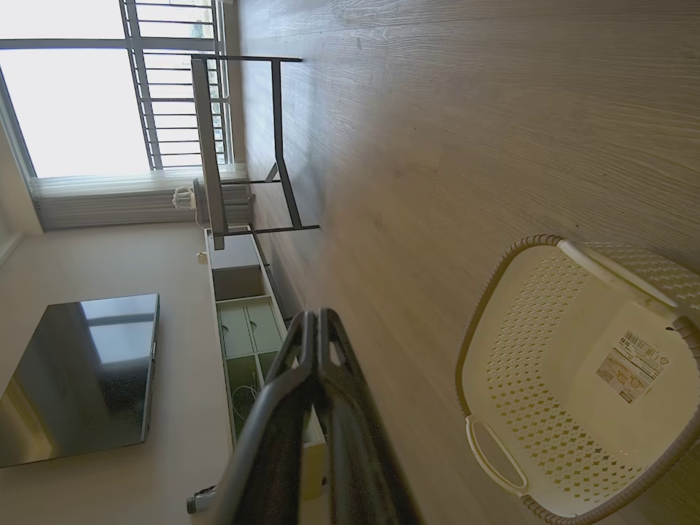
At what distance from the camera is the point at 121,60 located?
9.523 ft

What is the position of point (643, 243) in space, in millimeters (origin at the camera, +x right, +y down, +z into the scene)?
(337, -22, 440)

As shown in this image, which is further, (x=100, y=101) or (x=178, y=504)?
(x=100, y=101)

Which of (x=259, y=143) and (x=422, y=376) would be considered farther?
(x=259, y=143)

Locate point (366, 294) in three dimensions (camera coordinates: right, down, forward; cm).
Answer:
(5.4, 10.6, 121.4)

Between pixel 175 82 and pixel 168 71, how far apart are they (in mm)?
99

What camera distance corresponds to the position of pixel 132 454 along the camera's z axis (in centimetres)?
153.4

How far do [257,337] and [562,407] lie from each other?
4.872 ft

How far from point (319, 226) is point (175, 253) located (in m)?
1.98

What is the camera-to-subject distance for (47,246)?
9.453ft

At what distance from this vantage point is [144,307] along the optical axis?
2.25 meters

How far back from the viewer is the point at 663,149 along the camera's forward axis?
1.342 ft

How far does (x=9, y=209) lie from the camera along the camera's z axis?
286.0 cm

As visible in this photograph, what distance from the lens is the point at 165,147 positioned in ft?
11.07

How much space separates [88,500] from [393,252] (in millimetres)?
1582

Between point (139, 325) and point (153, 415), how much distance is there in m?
0.62

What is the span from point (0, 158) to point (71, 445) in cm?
269.7

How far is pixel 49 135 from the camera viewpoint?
2.93 metres

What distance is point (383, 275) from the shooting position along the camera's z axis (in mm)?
1072

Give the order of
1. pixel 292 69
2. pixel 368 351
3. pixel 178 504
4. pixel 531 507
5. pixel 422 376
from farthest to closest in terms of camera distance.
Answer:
pixel 292 69 > pixel 178 504 > pixel 368 351 > pixel 422 376 > pixel 531 507

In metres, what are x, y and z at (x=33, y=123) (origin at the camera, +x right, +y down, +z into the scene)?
(-2.759, -1.221, 2.837)

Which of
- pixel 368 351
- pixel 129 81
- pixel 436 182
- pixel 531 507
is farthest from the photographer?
pixel 129 81

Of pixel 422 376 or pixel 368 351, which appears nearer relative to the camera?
pixel 422 376
